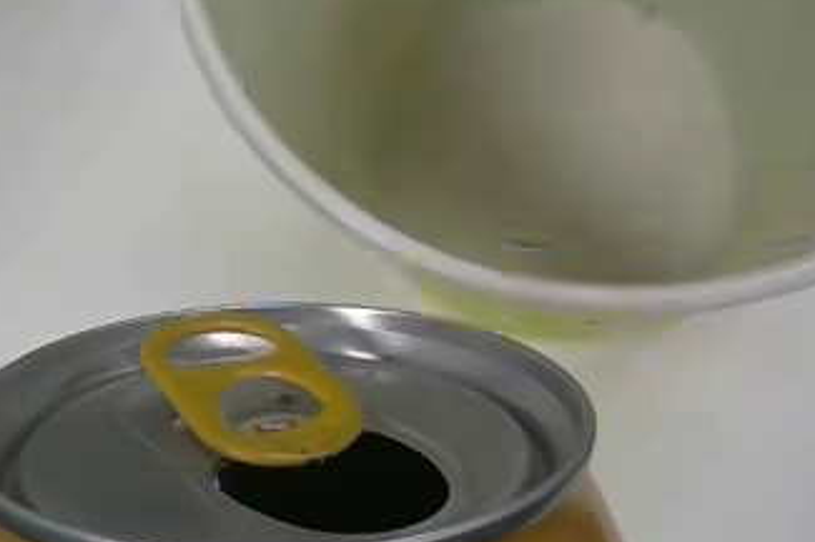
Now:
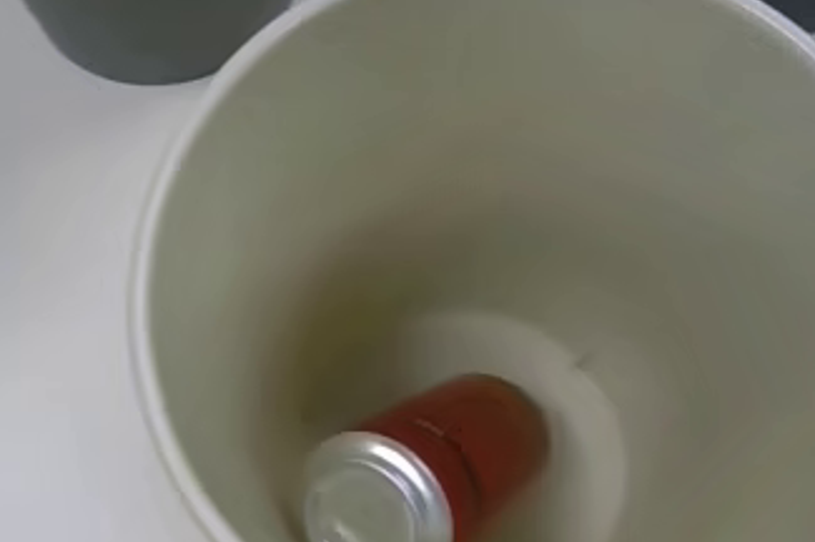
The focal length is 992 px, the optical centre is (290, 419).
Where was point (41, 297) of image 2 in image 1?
[62, 144]
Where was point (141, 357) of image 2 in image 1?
[217, 72]
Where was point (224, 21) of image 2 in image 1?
out of view
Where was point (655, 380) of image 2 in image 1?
[747, 0]
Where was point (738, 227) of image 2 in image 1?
out of view
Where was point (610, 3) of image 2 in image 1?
out of view
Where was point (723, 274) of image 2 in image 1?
out of view
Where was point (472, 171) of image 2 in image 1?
out of view
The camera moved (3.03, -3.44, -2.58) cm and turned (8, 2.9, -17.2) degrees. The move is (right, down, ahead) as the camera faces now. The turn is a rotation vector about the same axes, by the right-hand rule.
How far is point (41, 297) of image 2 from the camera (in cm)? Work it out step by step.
Same point in image 1: (62, 144)
Lens distortion: small
With the camera's turn undone = (62, 144) rotated by (-8, -2.9, 17.2) degrees = (87, 224)
Parallax in y = 224 - 297 = -73 px
Pixels from centre = 224 - 419 = -195 px
Depth = (focal length · move down - pixels from centre · move ahead) / parallax = (992 · (-3.44) - (-195) · (-2.58)) / (-73) = (-3412.48 - 503.1) / (-73) = -3915.58 / (-73) = 53.6 cm
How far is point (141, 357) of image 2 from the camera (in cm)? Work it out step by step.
Same point in image 1: (217, 72)
Lens distortion: small
With the camera's turn undone = (217, 72) rotated by (-8, -2.9, 17.2) degrees = (253, 206)
Parallax in y = 206 - 357 = -151 px
Pixels from centre = 206 - 419 = -213 px
Depth = (focal length · move down - pixels from centre · move ahead) / parallax = (992 · (-3.44) - (-213) · (-2.58)) / (-151) = (-3412.48 - 549.54) / (-151) = -3962.02 / (-151) = 26.2 cm
